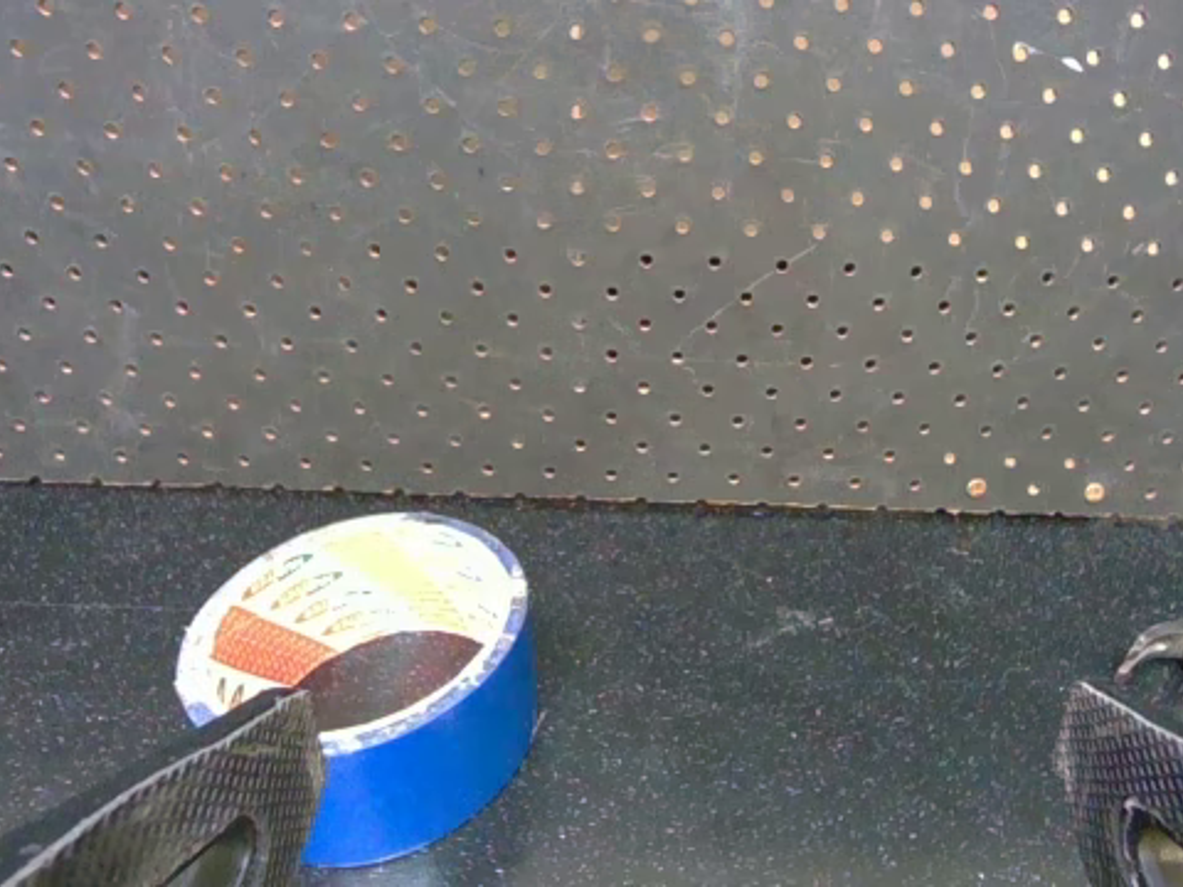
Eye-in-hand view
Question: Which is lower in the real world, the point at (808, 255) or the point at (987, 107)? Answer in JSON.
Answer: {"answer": "point at (808, 255)"}

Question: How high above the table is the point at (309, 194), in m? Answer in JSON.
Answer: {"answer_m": 0.122}

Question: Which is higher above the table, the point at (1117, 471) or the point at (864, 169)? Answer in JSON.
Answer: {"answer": "point at (864, 169)"}

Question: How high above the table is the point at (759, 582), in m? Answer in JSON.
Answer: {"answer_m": 0.000}

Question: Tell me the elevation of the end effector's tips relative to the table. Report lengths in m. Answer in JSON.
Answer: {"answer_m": 0.136}

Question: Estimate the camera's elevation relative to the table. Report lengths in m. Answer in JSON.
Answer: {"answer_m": 0.217}

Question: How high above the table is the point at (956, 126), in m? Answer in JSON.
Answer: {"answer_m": 0.153}

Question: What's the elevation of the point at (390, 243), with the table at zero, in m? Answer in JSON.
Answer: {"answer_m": 0.105}

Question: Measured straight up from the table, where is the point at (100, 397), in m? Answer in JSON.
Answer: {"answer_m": 0.040}

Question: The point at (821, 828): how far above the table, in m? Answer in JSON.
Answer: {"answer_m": 0.000}

